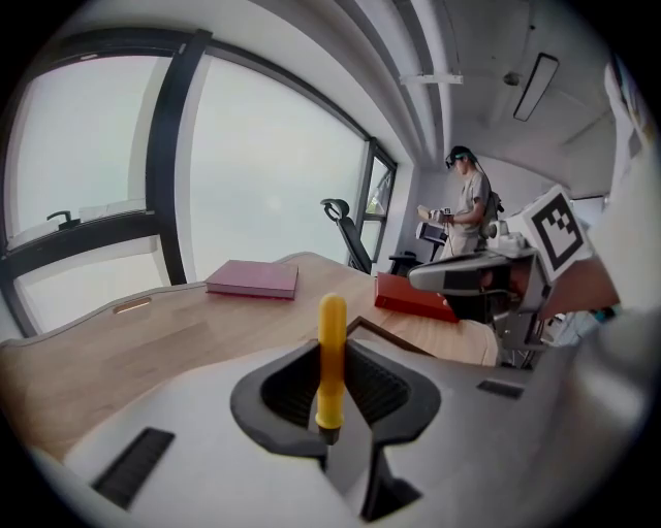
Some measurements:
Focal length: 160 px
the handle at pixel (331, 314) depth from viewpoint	10 centimetres
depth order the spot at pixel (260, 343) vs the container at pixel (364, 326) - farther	The spot at pixel (260, 343)
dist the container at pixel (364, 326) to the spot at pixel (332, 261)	48 centimetres
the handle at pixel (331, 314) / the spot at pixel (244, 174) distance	92 centimetres
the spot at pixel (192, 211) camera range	58 centimetres
